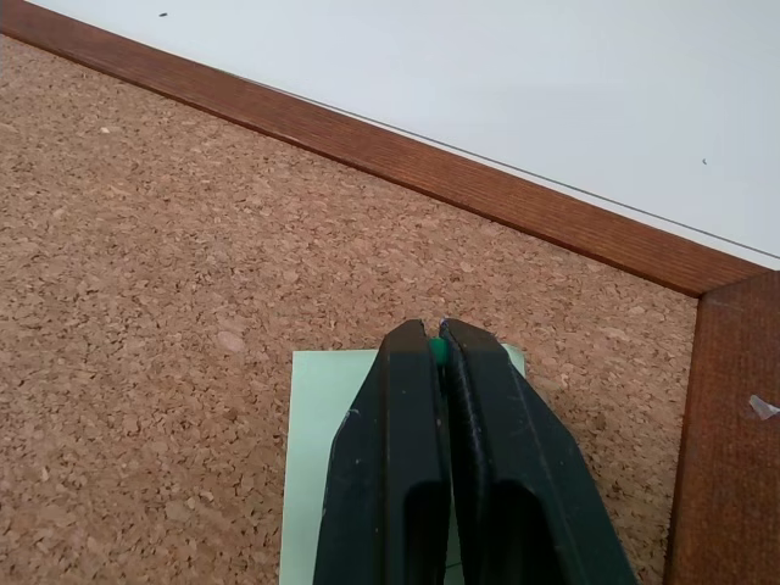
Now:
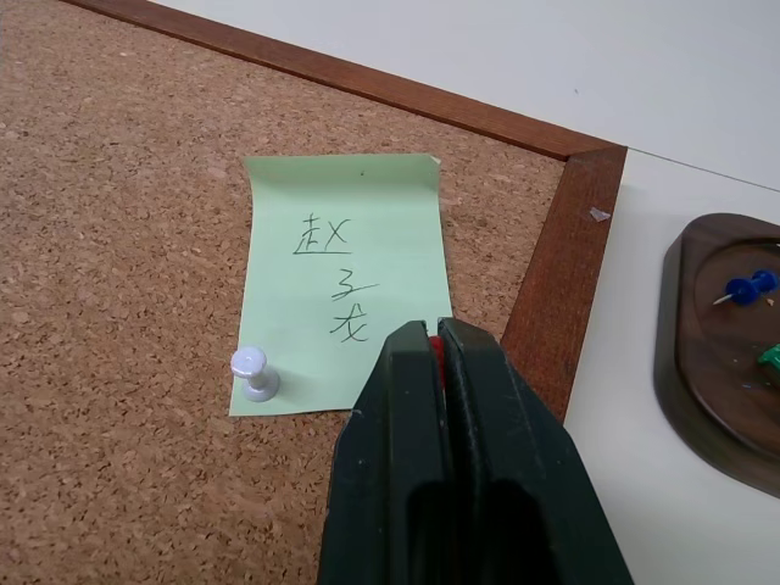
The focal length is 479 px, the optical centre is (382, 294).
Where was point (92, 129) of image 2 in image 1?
[61, 266]
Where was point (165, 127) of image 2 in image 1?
[158, 258]
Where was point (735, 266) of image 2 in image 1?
out of view
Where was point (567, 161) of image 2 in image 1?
[701, 300]
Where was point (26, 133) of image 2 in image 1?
out of view
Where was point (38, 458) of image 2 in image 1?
out of view
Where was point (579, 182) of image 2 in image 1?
[725, 342]
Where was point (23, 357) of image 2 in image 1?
out of view
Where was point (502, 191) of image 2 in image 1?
[620, 360]
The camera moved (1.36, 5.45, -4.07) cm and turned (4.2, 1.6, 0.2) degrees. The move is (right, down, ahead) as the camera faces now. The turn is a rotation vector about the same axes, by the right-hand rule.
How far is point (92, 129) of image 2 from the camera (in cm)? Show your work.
Match in image 1: (61, 266)
Lens distortion: small
Without the rotation = (61, 266) rotated by (-4.2, -1.6, -0.2) degrees = (42, 302)
Disparity in y = 302 − 129 = 173 px
Pixels from centre = 302 − 294 = 8 px
Depth = (focal length × move down − pixels from centre × move ahead) ÷ disparity = (479 × 5.45 − 8 × (-4.07)) ÷ 173 = (2610.55 − (-32.56)) ÷ 173 = 2643.11 ÷ 173 = 15.3 cm
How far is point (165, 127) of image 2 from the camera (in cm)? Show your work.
Match in image 1: (158, 258)
Lens distortion: small
Without the rotation = (158, 258) rotated by (-4.2, -1.6, -0.2) degrees = (142, 294)
Disparity in y = 294 − 127 = 167 px
Pixels from centre = 294 − 294 = 0 px
Depth = (focal length × move down − pixels from centre × move ahead) ÷ disparity = (479 × 5.45 − 0 × (-4.07)) ÷ 167 = (2610.55 − 0) ÷ 167 = 2610.55 ÷ 167 = 15.6 cm
